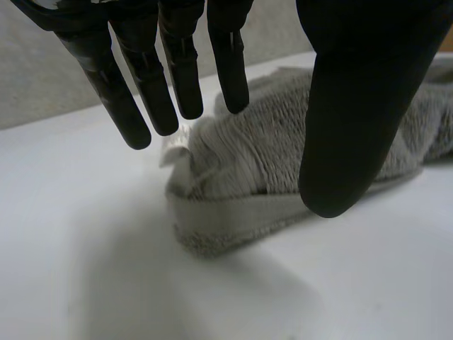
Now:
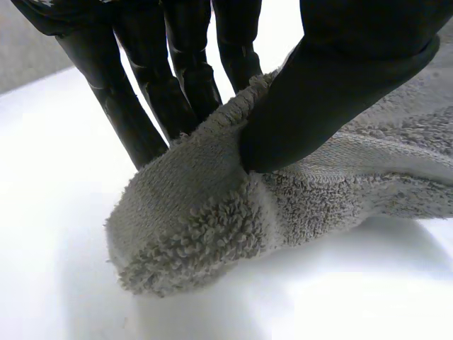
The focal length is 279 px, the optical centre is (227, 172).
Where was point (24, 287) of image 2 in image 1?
out of view
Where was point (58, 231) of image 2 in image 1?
out of view
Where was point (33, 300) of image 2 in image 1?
out of view
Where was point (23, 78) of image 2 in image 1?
out of view
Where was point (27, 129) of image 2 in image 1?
out of view
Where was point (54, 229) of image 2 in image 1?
out of view
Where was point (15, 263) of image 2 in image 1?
out of view
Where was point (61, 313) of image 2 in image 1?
out of view
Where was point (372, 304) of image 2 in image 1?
out of view
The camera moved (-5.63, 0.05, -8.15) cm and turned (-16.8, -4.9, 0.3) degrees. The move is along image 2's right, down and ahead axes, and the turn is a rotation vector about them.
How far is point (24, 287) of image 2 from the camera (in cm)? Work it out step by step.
Match in image 1: out of view, so can't triangulate
Depth by eye ≈ 22.4 cm
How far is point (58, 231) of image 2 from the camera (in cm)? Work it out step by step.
Match in image 1: out of view, so can't triangulate
Depth by eye ≈ 26.2 cm
